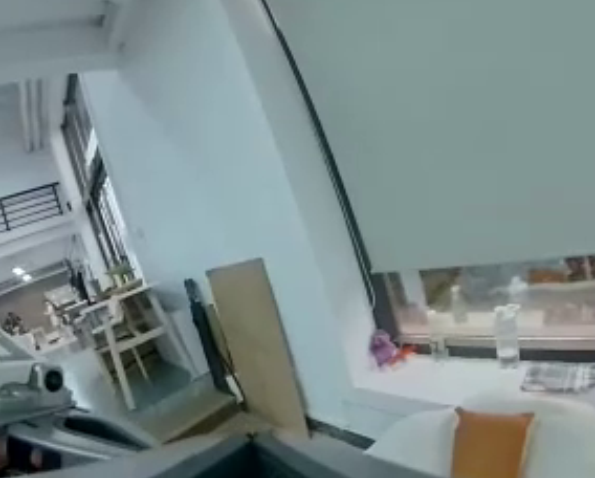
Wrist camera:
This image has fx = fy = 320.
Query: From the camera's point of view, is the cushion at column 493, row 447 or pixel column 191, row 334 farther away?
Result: pixel column 191, row 334
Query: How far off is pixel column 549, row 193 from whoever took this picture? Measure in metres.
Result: ~0.81 m
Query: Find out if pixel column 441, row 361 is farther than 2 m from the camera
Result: nope
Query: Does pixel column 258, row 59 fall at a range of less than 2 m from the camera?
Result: yep
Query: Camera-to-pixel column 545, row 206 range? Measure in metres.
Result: ~0.83 m
